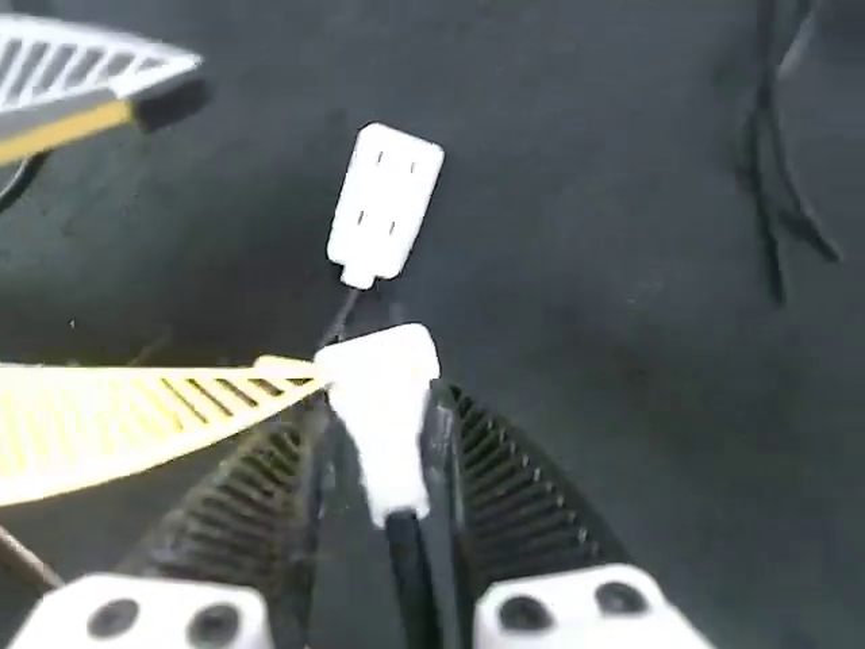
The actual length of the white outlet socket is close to 60 millimetres.
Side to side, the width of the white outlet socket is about 32 millimetres.
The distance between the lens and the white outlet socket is 228 millimetres.
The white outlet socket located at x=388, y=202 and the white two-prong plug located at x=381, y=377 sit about 116 millimetres from each other.
